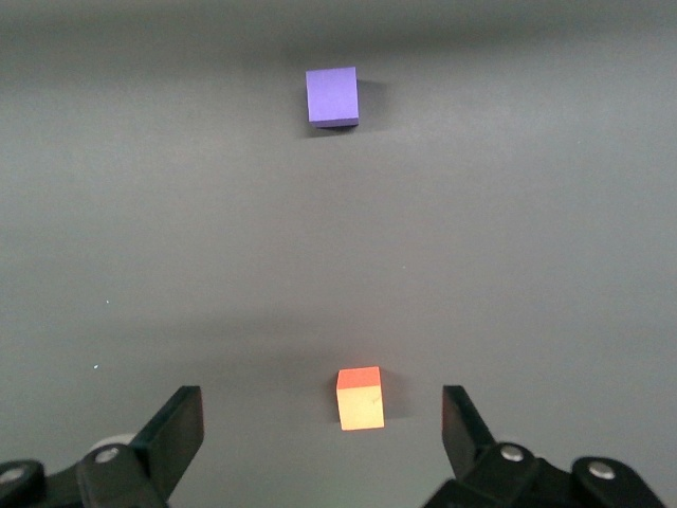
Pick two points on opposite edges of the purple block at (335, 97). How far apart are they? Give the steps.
Actual span ≈ 6.3 cm
Edges: (306, 99), (357, 96)
Span in the image = sqrt((357 - 306)^2 + (99 - 96)^2) = 51 px
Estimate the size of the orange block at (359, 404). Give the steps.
Actual span ≈ 8.4 cm
Edges: (357, 368), (362, 429)
Span in the image = sqrt((362 - 357)^2 + (429 - 368)^2) = 61 px
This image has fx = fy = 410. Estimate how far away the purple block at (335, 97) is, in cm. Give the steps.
Distance = focal length * actual span / span in the image = 410 * 6.3 / 51 = 50.6 cm
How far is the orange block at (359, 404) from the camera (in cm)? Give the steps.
Distance = focal length * actual span / span in the image = 410 * 8.4 / 61 = 56.5 cm
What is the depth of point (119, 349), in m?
0.64
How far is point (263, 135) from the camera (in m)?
0.57
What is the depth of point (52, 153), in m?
0.59
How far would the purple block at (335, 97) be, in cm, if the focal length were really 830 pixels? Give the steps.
Distance = focal length * actual span / span in the image = 830 * 6.3 / 51 = 102.5 cm
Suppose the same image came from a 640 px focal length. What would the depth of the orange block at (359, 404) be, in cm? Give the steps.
Distance = focal length * actual span / span in the image = 640 * 8.4 / 61 = 88.1 cm
